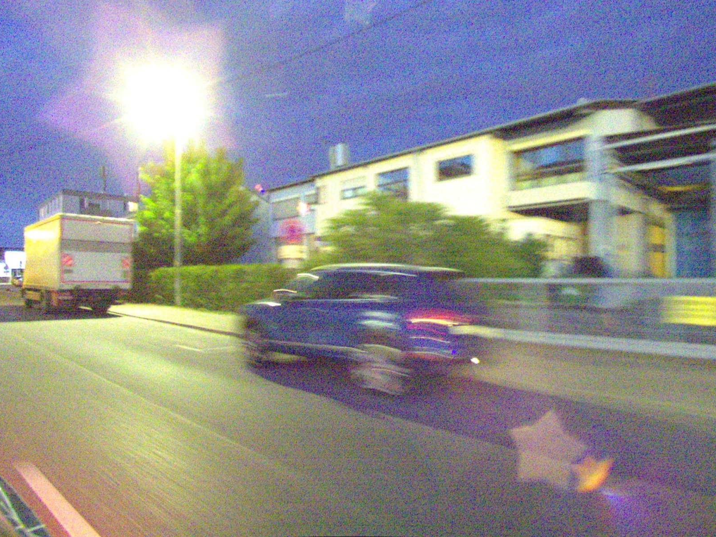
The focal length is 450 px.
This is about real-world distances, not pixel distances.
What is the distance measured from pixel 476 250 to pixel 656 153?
16.5m

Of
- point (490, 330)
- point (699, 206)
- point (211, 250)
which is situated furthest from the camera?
point (699, 206)

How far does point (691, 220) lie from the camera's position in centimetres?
2744

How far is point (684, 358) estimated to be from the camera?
25.5 feet

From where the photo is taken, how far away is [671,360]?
7.62 metres

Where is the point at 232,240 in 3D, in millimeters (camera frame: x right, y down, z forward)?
(-6965, -1522, 24676)

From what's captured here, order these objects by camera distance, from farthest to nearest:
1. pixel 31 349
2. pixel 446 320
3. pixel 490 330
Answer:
1. pixel 31 349
2. pixel 490 330
3. pixel 446 320

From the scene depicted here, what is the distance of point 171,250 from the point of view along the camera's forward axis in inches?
910

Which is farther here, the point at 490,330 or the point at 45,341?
the point at 45,341

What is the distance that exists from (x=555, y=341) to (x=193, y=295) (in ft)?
51.5

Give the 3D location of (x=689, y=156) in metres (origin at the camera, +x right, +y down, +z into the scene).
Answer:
(15.53, -5.11, 21.05)

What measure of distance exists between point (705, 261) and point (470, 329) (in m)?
28.7

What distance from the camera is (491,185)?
73.2 ft

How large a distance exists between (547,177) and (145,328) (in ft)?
62.1

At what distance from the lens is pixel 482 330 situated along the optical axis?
592 centimetres

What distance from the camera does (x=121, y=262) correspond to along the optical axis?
709 inches

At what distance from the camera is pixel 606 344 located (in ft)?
27.4

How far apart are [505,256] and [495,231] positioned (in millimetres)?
882

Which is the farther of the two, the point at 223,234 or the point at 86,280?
the point at 223,234

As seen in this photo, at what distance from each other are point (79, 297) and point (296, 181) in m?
20.9

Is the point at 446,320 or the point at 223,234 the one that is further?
the point at 223,234

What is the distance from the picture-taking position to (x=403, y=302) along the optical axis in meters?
5.68

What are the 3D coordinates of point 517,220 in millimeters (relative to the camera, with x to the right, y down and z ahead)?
(7693, -2243, 21568)
